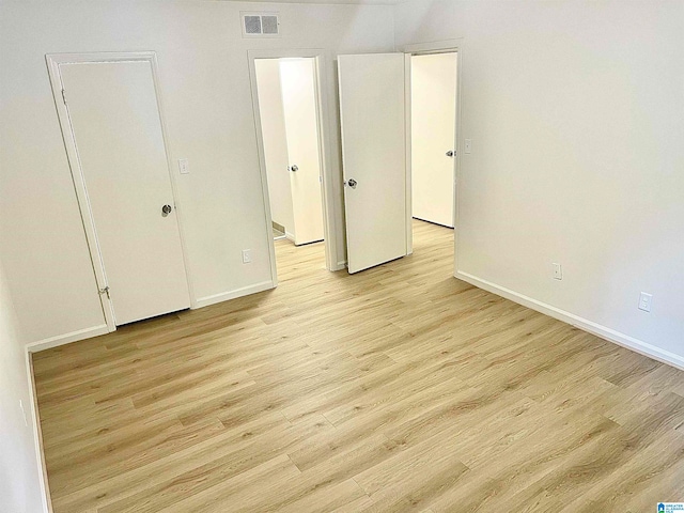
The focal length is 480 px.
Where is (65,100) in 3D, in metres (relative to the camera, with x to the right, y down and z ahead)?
(-1.89, -1.07, 3.31)

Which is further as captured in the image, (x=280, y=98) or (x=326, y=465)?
(x=280, y=98)

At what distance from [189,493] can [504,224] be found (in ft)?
9.77

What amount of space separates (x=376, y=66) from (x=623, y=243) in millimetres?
2529

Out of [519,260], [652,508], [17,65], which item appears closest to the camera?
[652,508]

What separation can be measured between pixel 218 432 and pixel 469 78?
3.19 meters

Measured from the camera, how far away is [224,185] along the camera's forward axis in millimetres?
4051

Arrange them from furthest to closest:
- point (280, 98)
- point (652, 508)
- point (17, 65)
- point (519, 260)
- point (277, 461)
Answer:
point (280, 98) > point (519, 260) > point (17, 65) > point (277, 461) > point (652, 508)

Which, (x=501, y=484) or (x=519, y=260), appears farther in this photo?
(x=519, y=260)

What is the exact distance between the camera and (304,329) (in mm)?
3717

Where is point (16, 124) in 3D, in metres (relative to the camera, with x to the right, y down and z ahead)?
(-2.15, -0.87, 3.19)

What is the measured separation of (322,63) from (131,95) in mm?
1615

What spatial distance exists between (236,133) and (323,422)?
2464mm

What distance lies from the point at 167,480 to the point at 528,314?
9.07ft

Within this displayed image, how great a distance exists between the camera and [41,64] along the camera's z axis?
318 cm

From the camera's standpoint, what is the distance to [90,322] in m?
3.75

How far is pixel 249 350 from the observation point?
346cm

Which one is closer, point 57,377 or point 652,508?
point 652,508

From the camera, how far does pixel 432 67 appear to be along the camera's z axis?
568 cm

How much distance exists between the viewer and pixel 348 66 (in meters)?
4.18

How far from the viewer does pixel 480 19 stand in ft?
12.0

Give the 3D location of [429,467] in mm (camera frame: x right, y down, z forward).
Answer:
(415, 1005, 2299)

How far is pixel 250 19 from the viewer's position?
380cm
